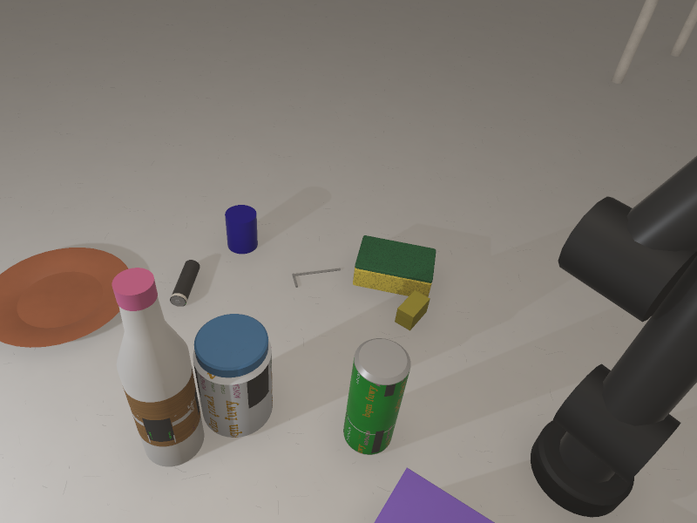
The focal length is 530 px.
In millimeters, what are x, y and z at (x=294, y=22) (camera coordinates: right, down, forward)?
(-159, -700, 1539)

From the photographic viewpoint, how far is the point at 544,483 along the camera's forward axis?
1.755 feet

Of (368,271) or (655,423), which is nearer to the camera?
(655,423)

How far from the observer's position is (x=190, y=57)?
4.215ft

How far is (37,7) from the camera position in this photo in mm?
1452

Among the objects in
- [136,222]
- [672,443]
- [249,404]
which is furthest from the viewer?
[136,222]

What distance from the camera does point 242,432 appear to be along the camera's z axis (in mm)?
548

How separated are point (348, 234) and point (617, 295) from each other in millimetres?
466

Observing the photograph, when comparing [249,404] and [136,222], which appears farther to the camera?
[136,222]

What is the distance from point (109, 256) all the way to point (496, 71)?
3.606 ft

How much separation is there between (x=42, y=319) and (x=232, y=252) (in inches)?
10.08

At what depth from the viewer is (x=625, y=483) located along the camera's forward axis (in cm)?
52.0

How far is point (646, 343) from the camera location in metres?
0.435

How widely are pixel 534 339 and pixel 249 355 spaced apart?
1.302 feet

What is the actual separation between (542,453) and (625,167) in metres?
0.745

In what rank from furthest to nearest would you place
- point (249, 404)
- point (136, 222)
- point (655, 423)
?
1. point (136, 222)
2. point (249, 404)
3. point (655, 423)

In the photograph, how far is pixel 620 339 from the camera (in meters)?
0.711

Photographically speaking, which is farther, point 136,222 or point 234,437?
point 136,222

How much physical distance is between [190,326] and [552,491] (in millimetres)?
452

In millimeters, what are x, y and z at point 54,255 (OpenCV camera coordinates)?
(-402, -8, 719)

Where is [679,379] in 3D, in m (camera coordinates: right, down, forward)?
(0.266, 0.095, 0.423)

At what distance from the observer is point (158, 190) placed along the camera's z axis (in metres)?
0.872

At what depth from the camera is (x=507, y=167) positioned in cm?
102.3
